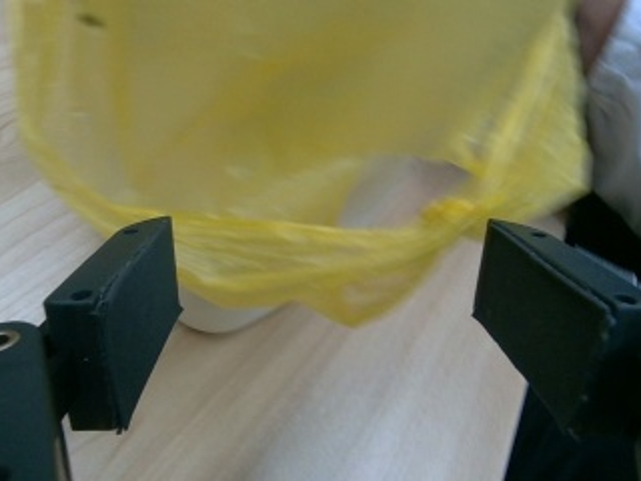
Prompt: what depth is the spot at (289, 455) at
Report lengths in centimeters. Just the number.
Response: 15.8

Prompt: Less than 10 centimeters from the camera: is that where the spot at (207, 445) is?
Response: no

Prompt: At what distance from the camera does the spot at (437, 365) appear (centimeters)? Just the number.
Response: 20.9

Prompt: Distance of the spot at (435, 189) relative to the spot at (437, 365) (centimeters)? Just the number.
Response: 14.5

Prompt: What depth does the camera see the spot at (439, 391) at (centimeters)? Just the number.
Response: 19.9

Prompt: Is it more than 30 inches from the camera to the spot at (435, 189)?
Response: no

